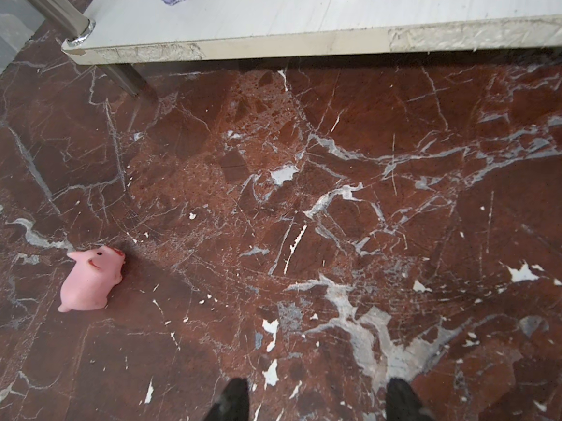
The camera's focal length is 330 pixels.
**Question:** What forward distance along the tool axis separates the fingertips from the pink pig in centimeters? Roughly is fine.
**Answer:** 12 centimeters.

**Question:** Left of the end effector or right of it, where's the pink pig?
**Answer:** Left.

